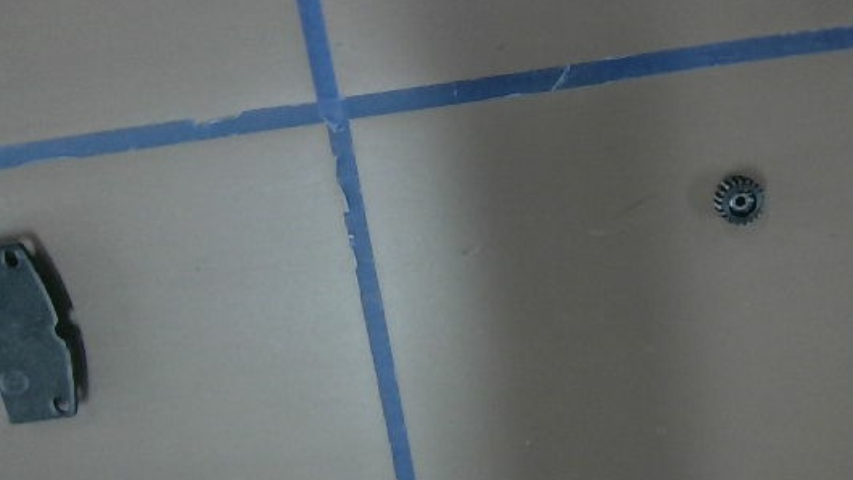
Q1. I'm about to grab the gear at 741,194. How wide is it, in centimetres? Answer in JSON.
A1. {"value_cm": 2.3}

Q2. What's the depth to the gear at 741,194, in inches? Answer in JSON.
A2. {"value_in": 13.6}

